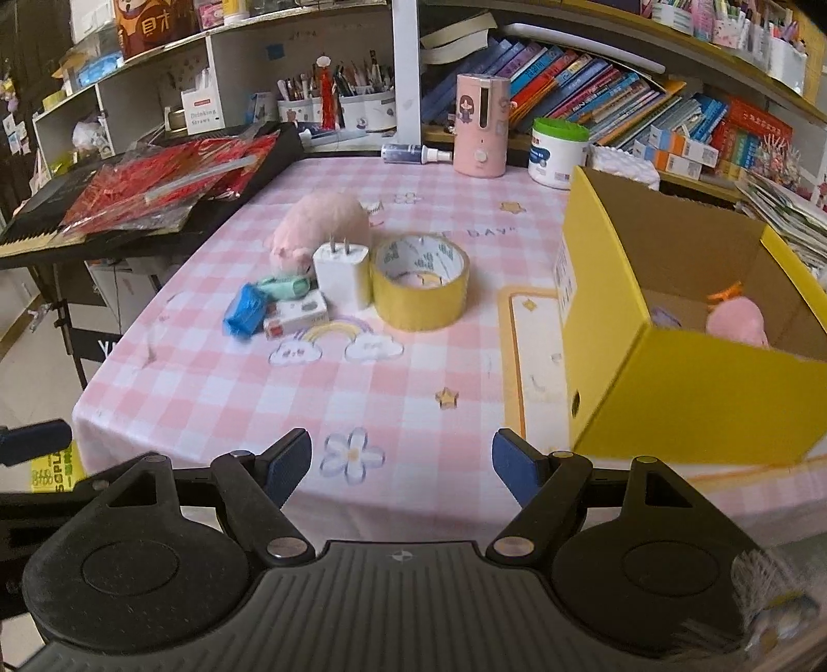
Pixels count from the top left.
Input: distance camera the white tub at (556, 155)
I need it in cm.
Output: I'd estimate 50.1 centimetres.
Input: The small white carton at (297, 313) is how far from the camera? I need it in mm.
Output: About 316 millimetres.
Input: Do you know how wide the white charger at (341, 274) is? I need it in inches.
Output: Just about 1.8 inches.
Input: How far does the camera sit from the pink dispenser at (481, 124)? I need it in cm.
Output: I'd say 49.8 centimetres.
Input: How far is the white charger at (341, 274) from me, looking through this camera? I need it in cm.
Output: Estimated at 31.5 centimetres.
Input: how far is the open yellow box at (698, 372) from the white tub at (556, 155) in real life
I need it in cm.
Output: Estimated: 46.6 centimetres.
